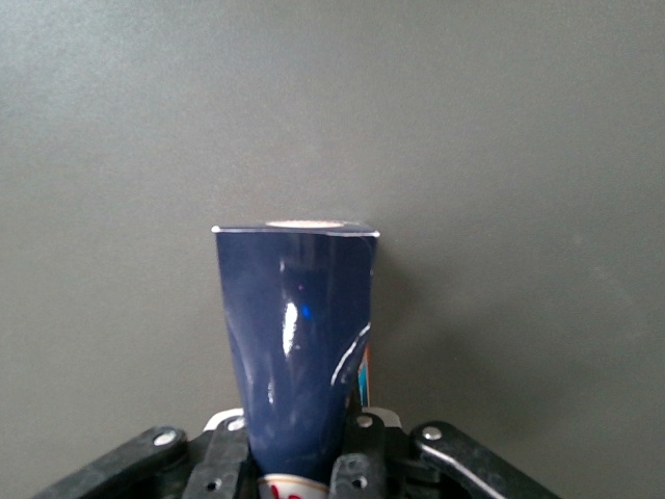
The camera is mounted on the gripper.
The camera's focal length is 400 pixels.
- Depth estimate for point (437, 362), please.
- Approximately 22.4 cm.
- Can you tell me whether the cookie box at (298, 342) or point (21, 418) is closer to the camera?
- The cookie box at (298, 342).
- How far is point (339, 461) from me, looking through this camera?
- Approximately 9.0 cm.
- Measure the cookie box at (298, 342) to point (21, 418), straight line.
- Approximately 22.8 cm.
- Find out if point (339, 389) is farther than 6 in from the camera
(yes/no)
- No.
